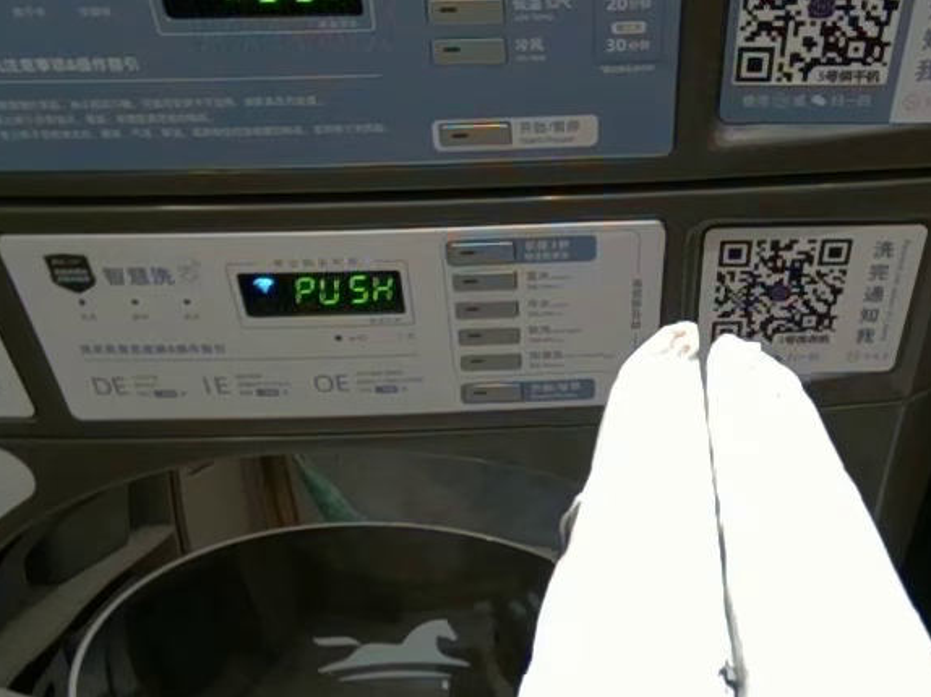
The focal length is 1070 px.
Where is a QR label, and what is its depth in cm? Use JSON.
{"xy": [806, 295], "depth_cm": 50.5}
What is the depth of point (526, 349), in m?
0.502
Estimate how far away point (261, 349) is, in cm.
49.2
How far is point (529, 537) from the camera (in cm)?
61.8
